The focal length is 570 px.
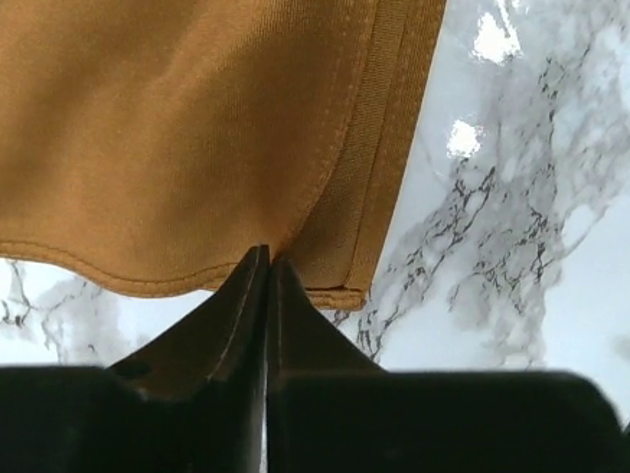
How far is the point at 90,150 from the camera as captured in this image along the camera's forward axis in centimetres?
15.0

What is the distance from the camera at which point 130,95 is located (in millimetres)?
141

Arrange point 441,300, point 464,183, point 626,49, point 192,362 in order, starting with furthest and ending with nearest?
point 441,300
point 464,183
point 626,49
point 192,362

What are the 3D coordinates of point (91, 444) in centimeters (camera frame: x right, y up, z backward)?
(-1.4, -1.3, -3.4)

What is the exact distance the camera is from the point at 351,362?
81 mm

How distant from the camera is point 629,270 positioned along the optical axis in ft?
0.531

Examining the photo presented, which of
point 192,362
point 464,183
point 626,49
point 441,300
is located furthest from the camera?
point 441,300

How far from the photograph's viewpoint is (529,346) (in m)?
0.181

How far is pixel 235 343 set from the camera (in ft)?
0.289

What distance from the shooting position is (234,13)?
125 mm

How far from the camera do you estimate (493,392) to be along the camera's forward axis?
0.034 meters

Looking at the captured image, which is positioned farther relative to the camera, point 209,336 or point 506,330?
point 506,330

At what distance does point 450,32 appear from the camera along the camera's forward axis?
0.420 ft

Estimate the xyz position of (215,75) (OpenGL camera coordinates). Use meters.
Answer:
(-0.024, 0.038, -0.131)

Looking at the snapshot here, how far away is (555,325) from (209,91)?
0.404ft

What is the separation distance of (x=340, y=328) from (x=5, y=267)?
11.1 centimetres

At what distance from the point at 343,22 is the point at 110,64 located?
5.9cm

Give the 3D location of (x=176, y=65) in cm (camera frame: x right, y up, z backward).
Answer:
(-3.4, 4.2, -13.4)

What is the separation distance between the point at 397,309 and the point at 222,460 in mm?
115

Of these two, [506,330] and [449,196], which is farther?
[506,330]

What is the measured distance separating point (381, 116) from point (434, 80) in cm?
1.5

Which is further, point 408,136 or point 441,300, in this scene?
point 441,300

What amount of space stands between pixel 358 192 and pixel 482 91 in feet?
0.130
